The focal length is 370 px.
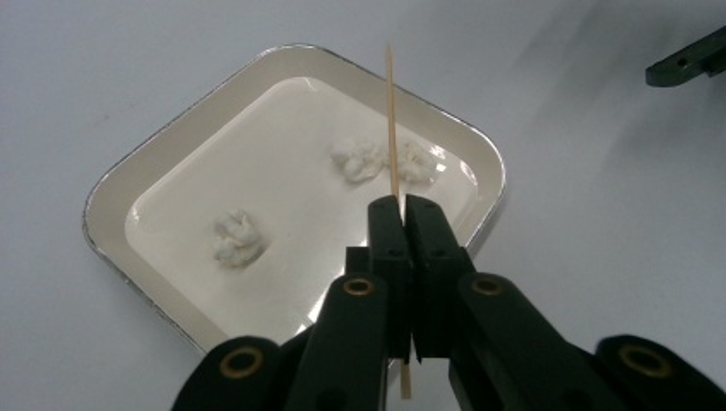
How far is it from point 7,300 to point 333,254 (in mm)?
141

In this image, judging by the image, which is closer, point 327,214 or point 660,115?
point 327,214

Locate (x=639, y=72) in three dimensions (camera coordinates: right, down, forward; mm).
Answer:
(171, -82, 228)

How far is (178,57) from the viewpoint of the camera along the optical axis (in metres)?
0.23

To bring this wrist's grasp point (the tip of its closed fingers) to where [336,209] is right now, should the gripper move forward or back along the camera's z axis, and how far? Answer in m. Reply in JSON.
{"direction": "forward", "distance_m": 0.065}

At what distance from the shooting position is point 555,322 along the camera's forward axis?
156mm

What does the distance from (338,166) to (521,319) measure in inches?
5.52

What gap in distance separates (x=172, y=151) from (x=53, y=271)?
0.07 metres

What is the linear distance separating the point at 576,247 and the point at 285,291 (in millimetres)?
134

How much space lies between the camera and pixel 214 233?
0.566 ft

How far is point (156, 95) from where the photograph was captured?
21.8 cm

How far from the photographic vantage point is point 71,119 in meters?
0.21

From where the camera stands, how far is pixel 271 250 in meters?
0.17

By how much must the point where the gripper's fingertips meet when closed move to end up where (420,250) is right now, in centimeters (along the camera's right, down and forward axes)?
(0.3, 0.2, -3.2)

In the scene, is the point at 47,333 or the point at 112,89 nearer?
the point at 47,333

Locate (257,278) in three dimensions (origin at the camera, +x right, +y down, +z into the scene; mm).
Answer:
(-46, 32, 162)

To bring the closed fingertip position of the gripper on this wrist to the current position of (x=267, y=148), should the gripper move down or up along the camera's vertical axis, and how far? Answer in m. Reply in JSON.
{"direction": "up", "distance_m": 0.038}

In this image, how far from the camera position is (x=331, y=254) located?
0.17 meters

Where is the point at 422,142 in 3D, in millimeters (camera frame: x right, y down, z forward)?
(31, -33, 198)

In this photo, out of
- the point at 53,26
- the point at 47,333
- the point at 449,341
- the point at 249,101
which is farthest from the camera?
the point at 53,26

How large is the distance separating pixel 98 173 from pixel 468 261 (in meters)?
0.20

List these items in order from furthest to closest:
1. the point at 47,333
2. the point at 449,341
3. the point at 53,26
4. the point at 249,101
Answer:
the point at 53,26
the point at 249,101
the point at 47,333
the point at 449,341

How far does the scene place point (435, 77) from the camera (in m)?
0.23

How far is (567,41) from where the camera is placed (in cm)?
24.2

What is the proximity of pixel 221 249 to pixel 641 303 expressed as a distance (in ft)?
0.60

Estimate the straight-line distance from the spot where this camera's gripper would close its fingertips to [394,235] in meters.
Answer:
0.03

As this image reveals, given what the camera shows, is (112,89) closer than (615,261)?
No
